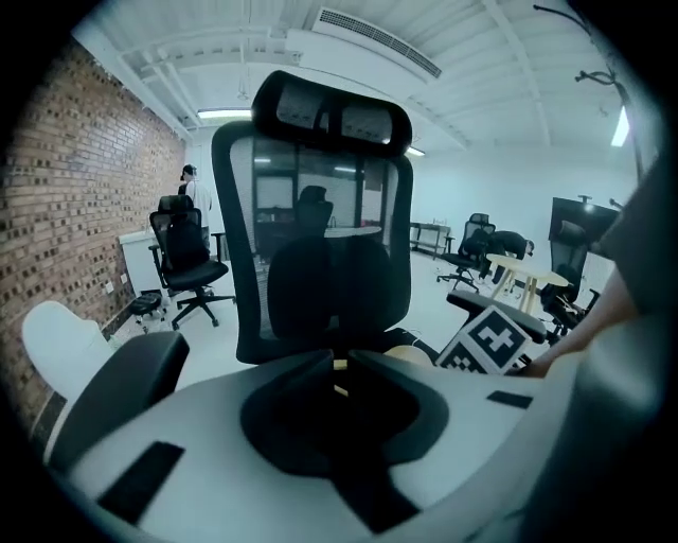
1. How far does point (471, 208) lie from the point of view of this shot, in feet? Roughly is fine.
roughly 15 feet
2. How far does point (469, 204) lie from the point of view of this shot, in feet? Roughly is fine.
roughly 15 feet
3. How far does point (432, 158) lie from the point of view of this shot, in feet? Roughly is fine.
roughly 18 feet
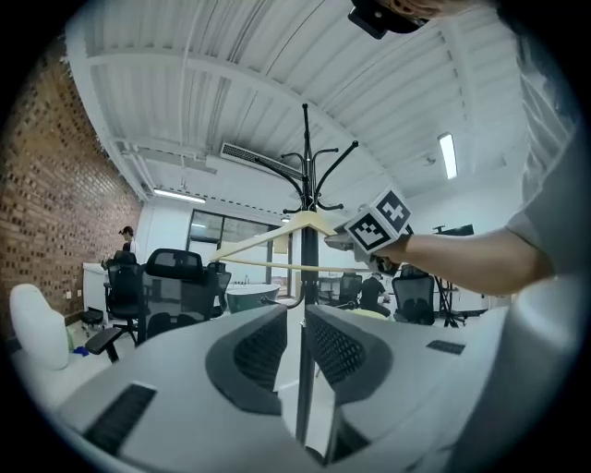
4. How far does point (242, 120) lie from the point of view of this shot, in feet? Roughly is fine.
roughly 7 feet
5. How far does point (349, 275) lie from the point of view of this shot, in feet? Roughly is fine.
roughly 14 feet
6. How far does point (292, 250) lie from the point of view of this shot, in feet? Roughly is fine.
roughly 28 feet
